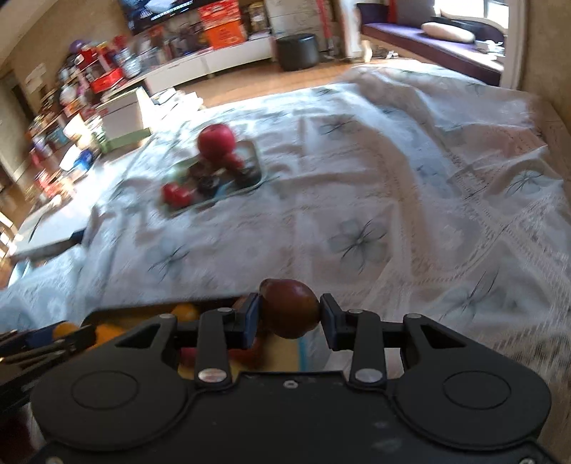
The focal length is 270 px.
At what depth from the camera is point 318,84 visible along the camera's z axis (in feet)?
5.493

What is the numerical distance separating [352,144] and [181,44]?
10.460ft

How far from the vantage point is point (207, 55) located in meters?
2.173

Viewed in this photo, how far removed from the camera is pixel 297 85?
1.722m

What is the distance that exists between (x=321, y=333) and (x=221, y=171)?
32.9 centimetres

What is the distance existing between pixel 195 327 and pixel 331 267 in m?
0.214

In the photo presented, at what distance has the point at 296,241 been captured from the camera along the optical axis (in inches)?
12.40

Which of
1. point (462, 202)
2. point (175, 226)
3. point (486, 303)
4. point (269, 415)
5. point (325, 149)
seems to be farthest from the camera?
point (325, 149)

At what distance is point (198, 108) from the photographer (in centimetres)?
120.8

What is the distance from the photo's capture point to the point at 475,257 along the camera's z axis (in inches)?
8.56

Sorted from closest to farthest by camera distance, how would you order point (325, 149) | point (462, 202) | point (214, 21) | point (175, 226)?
point (462, 202) < point (175, 226) < point (325, 149) < point (214, 21)

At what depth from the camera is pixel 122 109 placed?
776 mm

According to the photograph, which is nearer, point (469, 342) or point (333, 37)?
point (469, 342)

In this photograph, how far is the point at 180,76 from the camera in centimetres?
231.7

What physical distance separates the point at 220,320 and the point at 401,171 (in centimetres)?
32.1

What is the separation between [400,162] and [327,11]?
2529mm

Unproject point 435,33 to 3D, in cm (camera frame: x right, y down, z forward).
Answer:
(80.8, -114.3, 101.9)

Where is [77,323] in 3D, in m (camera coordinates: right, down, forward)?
(-0.358, 0.147, 0.316)

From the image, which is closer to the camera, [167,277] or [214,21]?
[167,277]

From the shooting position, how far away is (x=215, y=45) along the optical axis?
2119mm

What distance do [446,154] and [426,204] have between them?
0.574 feet

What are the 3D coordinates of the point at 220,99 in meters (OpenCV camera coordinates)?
(-0.573, -1.065, 1.861)

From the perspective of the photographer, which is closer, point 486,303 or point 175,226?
point 486,303
